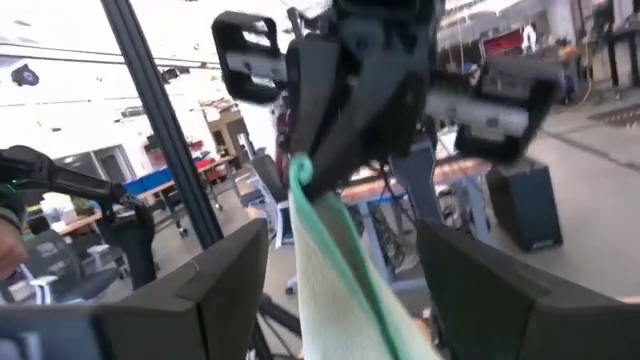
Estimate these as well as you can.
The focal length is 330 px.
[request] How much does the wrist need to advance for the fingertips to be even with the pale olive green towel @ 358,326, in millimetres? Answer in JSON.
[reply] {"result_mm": 10}
